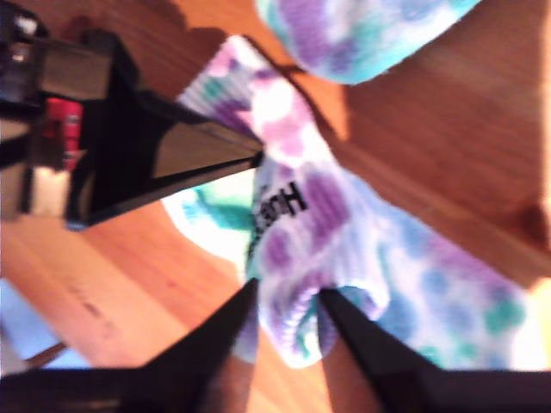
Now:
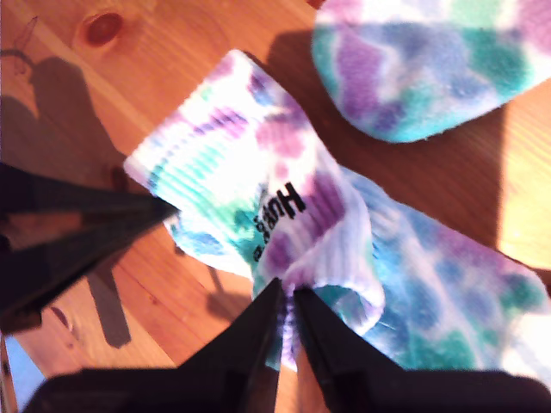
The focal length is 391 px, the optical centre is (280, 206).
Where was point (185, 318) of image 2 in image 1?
[199, 295]
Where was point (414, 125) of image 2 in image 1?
[369, 59]
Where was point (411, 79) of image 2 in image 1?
[359, 12]
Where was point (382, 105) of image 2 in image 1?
[334, 46]
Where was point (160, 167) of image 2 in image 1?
hidden
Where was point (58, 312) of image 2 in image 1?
[89, 307]
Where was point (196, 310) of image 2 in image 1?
[208, 286]
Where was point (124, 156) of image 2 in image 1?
hidden
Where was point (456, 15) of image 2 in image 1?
out of view
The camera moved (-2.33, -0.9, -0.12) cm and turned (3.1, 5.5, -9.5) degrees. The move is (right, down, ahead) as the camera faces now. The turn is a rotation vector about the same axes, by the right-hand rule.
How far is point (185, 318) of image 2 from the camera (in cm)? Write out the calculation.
Match in image 1: (199, 295)
Lens distortion: small
Corrected for the turn = (199, 295) rotated by (-3.1, -5.5, 9.5) degrees = (142, 302)
Parallax in x = 142 − 185 = -43 px
Pixels from centre = 142 − 280 = -138 px
Depth = (focal length × move right − pixels from centre × move ahead) / parallax = (391 × (-2.33) − (-138) × (-0.12)) / (-43) = (-911.03 − 16.56) / (-43) = -927.59 / (-43) = 21.6 cm
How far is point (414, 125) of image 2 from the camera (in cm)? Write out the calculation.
Match in image 1: (369, 59)
Lens distortion: small
Corrected for the turn = (369, 59) rotated by (-3.1, -5.5, 9.5) degrees = (350, 98)
Parallax in x = 350 − 414 = -64 px
Pixels from centre = 350 − 280 = 70 px
Depth = (focal length × move right − pixels from centre × move ahead) / parallax = (391 × (-2.33) − 70 × (-0.12)) / (-64) = (-911.03 − (-8.4)) / (-64) = -902.63 / (-64) = 14.1 cm
